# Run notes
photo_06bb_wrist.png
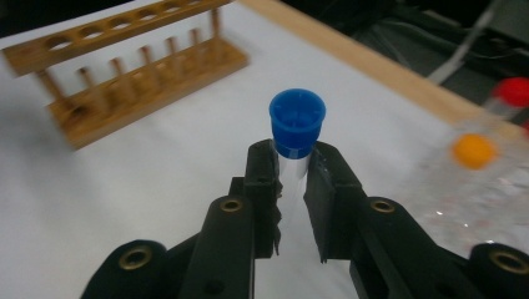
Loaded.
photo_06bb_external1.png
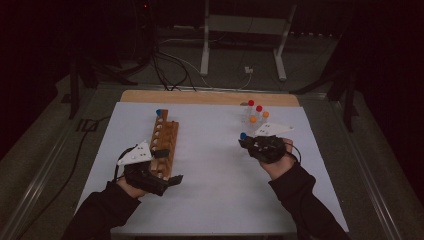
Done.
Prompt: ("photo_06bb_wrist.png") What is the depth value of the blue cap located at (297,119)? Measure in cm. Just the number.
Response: 7.2

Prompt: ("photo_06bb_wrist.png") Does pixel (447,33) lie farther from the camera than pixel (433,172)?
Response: Yes.

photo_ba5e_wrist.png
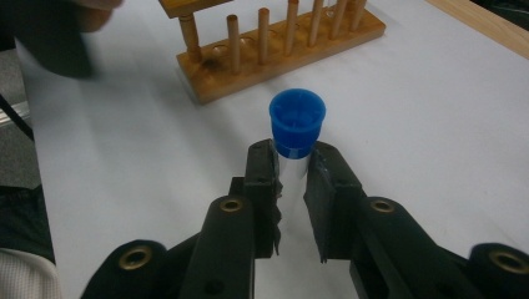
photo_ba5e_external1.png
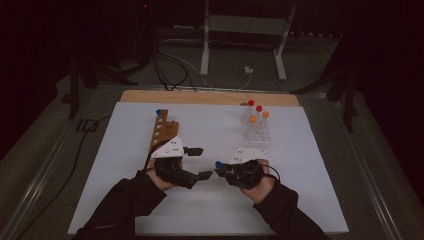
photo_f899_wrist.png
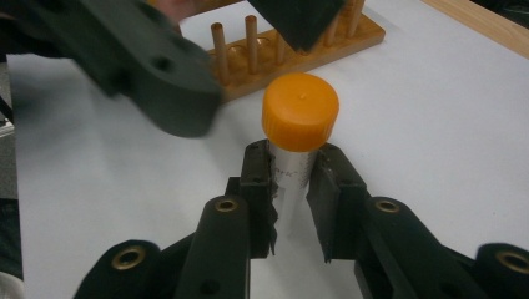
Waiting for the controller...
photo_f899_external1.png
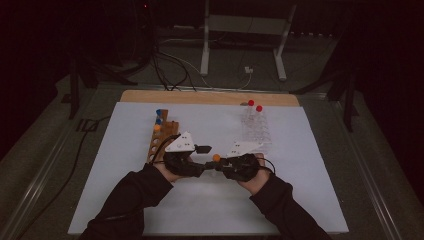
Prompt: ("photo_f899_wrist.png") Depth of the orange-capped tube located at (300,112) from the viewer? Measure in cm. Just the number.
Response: 5.8

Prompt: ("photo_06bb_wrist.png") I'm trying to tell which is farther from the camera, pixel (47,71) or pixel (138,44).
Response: pixel (138,44)

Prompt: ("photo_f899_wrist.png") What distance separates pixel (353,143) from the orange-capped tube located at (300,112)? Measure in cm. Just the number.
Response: 19.4

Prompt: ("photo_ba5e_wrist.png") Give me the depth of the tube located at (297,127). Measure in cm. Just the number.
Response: 7.0

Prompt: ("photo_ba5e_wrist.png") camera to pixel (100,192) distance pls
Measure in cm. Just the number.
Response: 22.0

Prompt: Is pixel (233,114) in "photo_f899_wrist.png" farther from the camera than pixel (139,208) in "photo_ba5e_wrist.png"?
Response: Yes.

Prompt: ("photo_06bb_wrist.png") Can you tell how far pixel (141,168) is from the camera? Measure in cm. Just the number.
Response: 27.4

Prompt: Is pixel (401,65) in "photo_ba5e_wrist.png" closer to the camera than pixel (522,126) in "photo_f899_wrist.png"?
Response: No.

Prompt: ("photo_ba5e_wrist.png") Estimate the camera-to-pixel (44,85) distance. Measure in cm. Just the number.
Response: 28.5

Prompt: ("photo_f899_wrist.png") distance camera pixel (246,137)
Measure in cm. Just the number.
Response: 24.5

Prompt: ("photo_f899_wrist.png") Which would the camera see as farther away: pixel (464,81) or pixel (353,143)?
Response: pixel (464,81)

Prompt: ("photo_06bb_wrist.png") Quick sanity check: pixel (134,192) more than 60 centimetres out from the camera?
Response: No.

